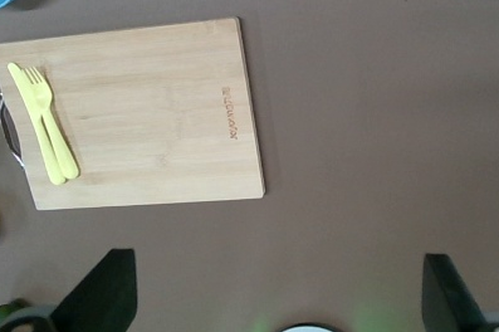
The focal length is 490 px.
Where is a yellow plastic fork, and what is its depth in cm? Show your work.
Position in the image: (43, 93)
Edge pixels: (32, 66), (74, 177)
Size in the image = sqrt((74 - 32)^2 + (177 - 66)^2) = 119 px
True size ≈ 15.5 cm
Depth = focal length * true size / size in the image = 490 * 15.5 / 119 = 63.8 cm
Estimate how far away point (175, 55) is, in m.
0.602
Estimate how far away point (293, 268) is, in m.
0.689
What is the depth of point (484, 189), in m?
0.631
